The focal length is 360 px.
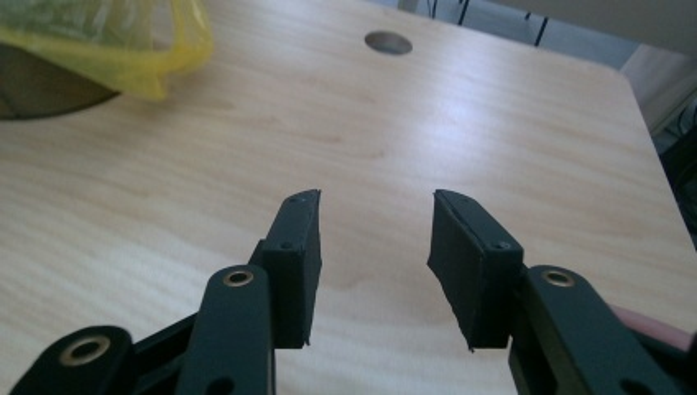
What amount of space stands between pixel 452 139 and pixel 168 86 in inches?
8.81

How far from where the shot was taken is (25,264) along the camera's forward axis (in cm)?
17.4

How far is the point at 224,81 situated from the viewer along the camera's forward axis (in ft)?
0.944

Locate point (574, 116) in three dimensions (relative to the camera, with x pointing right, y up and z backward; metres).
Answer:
(0.205, 0.073, -0.321)

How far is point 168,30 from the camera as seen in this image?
0.328m

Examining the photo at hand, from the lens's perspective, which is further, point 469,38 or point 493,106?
point 469,38

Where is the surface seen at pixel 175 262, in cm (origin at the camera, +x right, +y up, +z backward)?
(-8.9, -3.4, -18.4)

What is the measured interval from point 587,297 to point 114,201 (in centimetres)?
22.5

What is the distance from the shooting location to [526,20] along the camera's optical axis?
83.00 inches

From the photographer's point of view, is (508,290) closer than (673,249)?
Yes

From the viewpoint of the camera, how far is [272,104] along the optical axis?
0.276 metres

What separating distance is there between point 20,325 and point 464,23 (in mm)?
2222

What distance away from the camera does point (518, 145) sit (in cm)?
28.3

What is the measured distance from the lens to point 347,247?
0.203 meters

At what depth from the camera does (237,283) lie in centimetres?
7.0

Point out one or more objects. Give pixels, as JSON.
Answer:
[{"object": "yellow bag", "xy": [124, 40]}]

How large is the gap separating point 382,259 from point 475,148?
128 mm
